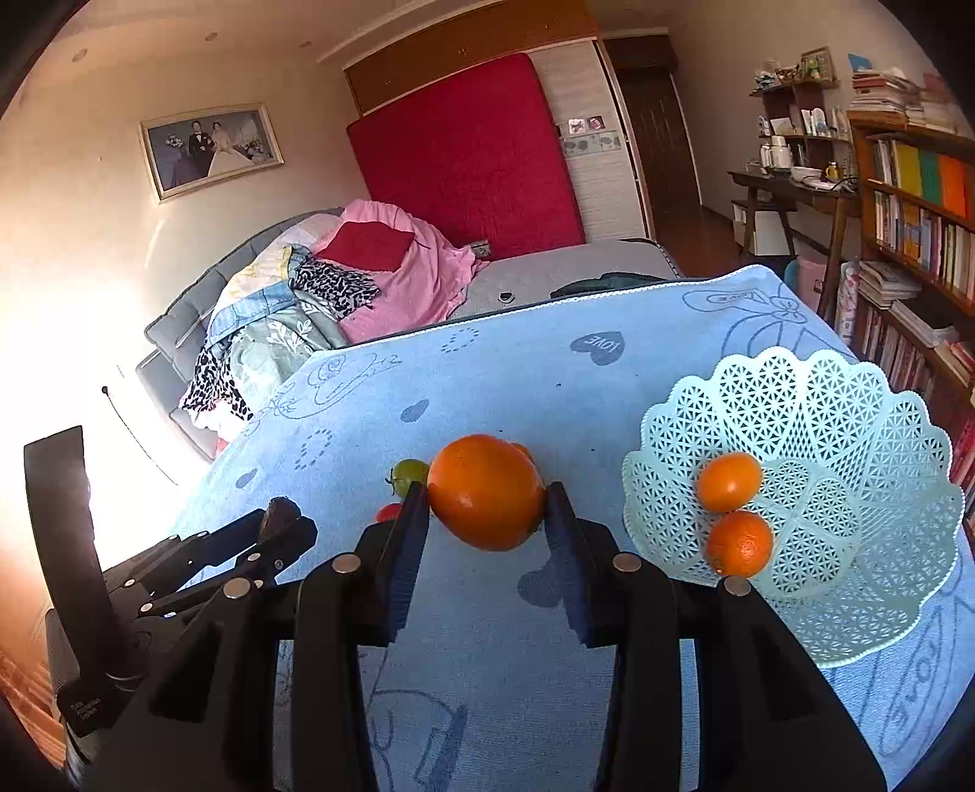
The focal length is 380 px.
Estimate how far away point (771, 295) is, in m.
0.369
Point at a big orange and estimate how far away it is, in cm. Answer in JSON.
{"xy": [485, 488], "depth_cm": 11.6}
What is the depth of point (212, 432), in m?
1.403
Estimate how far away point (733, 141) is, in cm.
231.7
